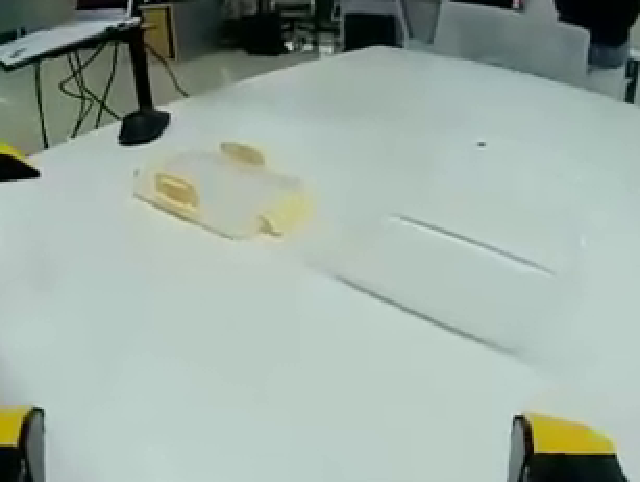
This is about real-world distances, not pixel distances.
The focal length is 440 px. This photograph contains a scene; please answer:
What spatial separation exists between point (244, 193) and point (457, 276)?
0.724 feet

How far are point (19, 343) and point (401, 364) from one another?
0.856 feet

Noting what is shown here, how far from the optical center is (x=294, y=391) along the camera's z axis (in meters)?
0.245

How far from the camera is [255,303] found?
0.307 m

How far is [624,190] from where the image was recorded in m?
0.458

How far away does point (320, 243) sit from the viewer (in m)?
0.370

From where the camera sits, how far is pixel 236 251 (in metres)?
0.357

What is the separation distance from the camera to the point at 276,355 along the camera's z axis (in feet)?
0.876

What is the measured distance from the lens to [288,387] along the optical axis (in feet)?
0.813

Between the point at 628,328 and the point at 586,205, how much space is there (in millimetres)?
196

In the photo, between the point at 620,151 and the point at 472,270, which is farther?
the point at 620,151

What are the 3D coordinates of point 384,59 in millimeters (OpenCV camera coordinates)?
(169, -444, 1017)

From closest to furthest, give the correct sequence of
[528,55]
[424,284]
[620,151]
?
1. [424,284]
2. [620,151]
3. [528,55]

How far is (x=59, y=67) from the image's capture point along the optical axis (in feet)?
12.712

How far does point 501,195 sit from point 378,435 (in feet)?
1.028

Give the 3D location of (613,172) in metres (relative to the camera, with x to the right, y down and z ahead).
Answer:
(0.410, -0.083, 0.504)

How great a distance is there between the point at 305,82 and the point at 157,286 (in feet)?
2.000

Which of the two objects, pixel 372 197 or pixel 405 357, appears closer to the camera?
pixel 405 357

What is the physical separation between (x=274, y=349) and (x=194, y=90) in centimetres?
351.1

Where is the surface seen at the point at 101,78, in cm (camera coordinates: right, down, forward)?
(-211.8, -157.5, 368.8)

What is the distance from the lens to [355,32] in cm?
406.2

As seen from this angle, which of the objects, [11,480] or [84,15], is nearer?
[11,480]

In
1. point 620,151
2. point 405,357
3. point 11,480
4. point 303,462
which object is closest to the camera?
point 11,480
